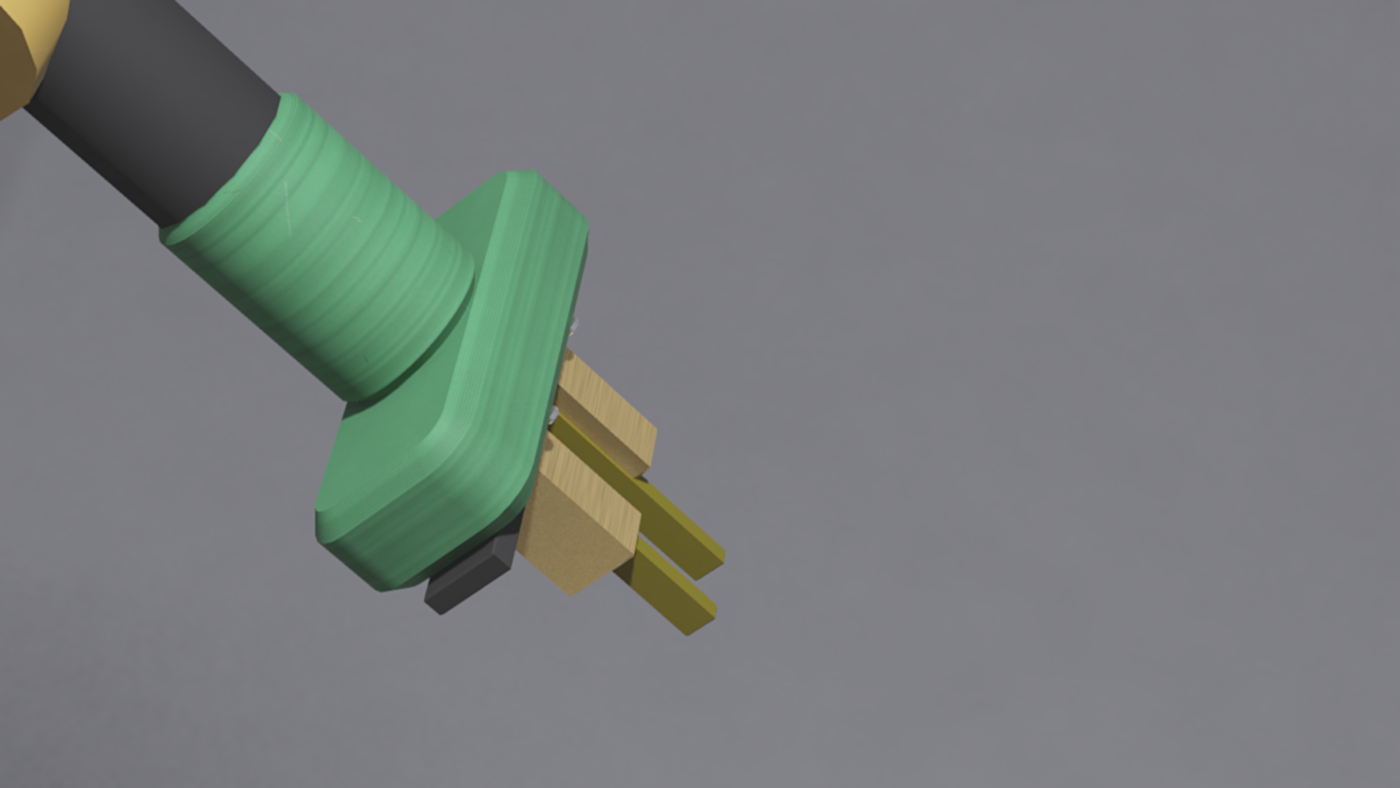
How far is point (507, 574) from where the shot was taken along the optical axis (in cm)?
219.4

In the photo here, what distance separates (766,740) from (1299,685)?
375mm

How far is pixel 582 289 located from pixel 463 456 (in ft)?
5.456

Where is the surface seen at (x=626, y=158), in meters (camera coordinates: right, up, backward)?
(-0.055, 0.177, -2.426)

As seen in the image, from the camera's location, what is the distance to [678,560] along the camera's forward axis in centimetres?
78.0

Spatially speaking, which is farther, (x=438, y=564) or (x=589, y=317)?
(x=589, y=317)

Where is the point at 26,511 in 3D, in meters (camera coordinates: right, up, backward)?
(-0.455, -0.079, -2.181)

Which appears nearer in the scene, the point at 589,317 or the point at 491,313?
the point at 491,313

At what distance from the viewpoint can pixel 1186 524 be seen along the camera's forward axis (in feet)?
7.488

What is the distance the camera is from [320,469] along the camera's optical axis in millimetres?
2228

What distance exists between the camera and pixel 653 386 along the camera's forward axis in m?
2.302

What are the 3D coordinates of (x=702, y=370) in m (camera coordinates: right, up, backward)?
(0.002, 0.017, -2.315)

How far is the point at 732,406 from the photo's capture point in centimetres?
229.9

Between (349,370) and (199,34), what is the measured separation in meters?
0.081

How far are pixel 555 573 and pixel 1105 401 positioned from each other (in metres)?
1.628

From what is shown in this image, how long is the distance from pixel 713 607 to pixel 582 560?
0.040 metres

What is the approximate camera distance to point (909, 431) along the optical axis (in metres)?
2.304

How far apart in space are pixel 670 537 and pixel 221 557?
143.8cm

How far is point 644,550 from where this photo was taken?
75.4 cm

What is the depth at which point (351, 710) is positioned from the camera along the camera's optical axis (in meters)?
2.118

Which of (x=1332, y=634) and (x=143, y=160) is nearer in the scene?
(x=143, y=160)
